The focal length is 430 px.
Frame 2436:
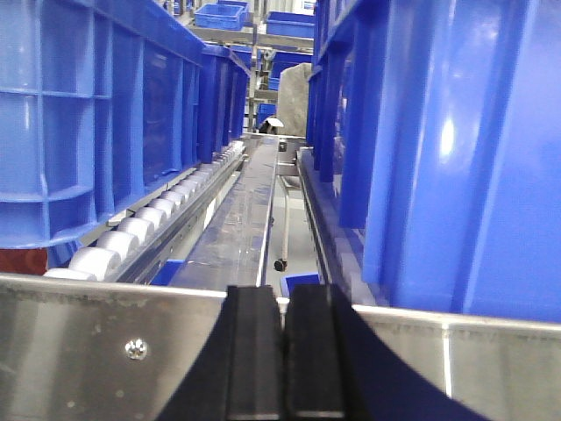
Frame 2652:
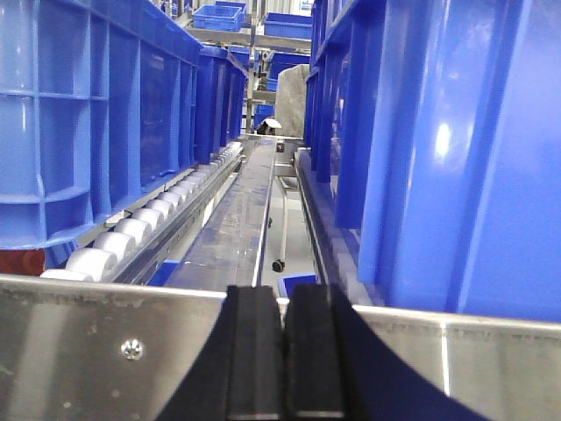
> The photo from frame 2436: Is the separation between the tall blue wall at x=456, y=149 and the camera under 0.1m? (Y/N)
N
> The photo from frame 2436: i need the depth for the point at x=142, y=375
Estimated at 0.194m.
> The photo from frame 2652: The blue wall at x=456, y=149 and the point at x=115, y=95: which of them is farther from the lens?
Probably the point at x=115, y=95.
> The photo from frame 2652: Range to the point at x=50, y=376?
Its depth is about 0.193m.
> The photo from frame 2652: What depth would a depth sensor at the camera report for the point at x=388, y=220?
Close to 0.214m.
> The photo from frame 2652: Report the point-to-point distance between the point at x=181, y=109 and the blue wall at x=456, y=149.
About 0.419m.
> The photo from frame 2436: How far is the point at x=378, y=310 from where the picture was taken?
Roughly 0.186m from the viewpoint.
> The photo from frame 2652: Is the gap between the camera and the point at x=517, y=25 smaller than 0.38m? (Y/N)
Y
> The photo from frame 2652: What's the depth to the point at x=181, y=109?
About 0.543m.
